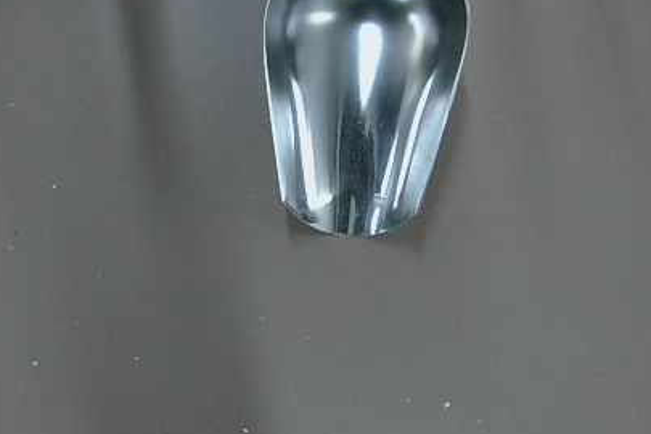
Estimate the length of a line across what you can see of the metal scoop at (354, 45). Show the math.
True span ≈ 9.6 cm
Edges: (264, 45), (466, 45)
Apparent span = 466 - 264 = 202 px
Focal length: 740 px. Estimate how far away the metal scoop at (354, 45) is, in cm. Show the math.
Depth = focal length · true span / apparent span = 740 · 9.6 / 202 = 35.2 cm
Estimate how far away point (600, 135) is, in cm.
37.5
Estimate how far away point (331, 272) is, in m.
0.38
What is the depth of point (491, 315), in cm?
37.4
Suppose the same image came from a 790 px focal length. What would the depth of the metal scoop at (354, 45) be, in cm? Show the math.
Depth = focal length · true span / apparent span = 790 · 9.6 / 202 = 37.5 cm
